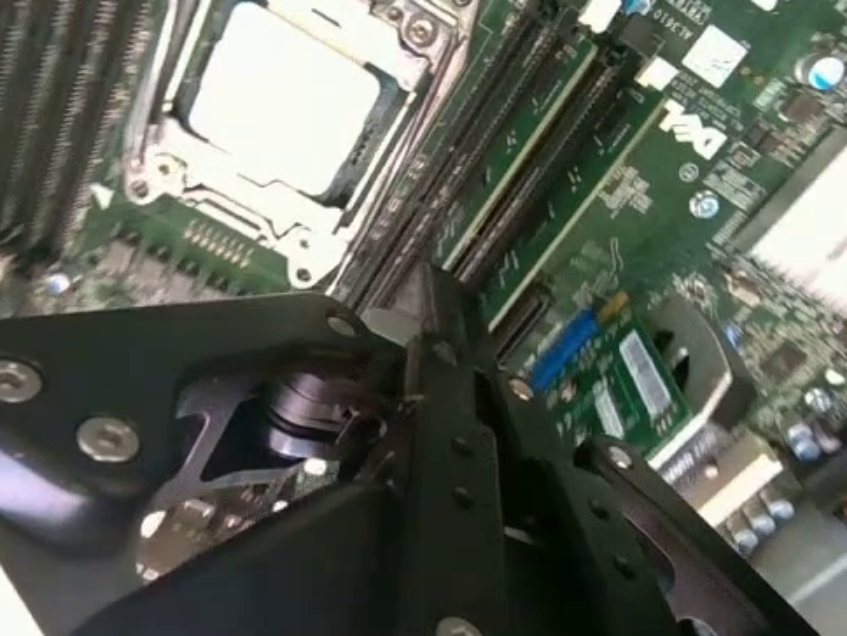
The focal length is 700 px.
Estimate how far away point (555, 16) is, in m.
0.170
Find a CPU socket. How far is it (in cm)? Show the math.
Position in the image: (303, 69)
Edge pixels: (148, 66), (418, 141)
Size in pixels = sqrt((418 - 148)**2 + (141 - 66)**2) = 280 px
True size ~ 7.8 cm
Depth = focal length * true size / size in pixels = 700 * 7.8 / 280 = 19.5 cm
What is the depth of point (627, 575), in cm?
8.7
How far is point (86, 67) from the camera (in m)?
0.193
